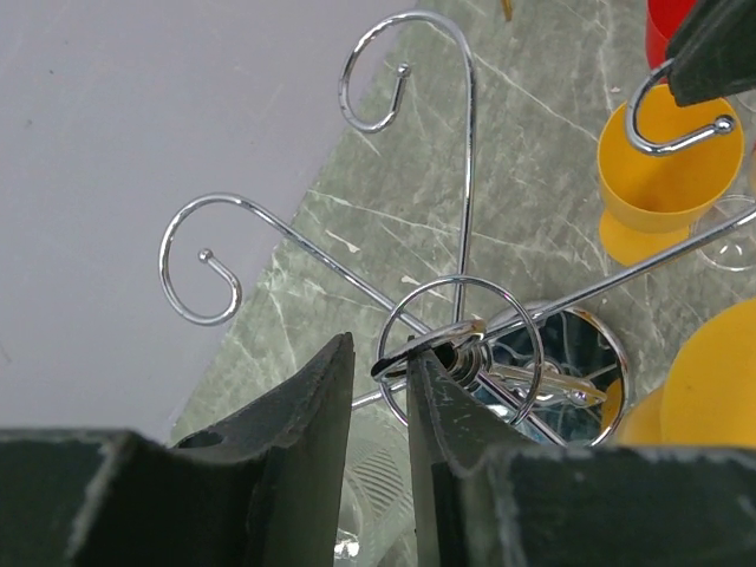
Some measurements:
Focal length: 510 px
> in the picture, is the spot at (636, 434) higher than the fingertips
No.
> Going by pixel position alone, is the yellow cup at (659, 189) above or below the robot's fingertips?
In the picture, the yellow cup at (659, 189) is above the robot's fingertips.
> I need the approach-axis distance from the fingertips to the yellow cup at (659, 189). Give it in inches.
9.2 inches.
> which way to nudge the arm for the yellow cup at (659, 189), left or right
I'd say right.
